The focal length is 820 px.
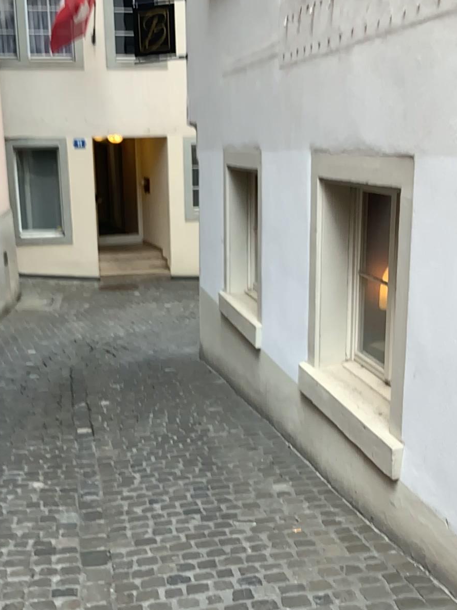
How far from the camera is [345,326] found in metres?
4.53

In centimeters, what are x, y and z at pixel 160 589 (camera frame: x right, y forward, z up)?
(-26, 306, -107)

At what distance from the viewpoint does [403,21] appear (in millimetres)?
3179

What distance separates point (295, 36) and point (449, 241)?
6.73 ft

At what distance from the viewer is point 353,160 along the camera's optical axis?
13.8ft

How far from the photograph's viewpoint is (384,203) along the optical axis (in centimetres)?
450

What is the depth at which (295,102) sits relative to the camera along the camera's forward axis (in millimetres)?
4552

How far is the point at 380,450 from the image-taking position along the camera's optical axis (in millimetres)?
3588

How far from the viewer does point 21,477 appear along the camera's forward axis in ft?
14.4

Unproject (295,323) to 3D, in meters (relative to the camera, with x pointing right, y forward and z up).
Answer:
(0.37, 4.56, -0.10)

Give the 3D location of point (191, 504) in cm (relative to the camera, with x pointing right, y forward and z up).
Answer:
(-18, 394, -97)

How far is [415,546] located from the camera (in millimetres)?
3250

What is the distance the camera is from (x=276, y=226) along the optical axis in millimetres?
4826
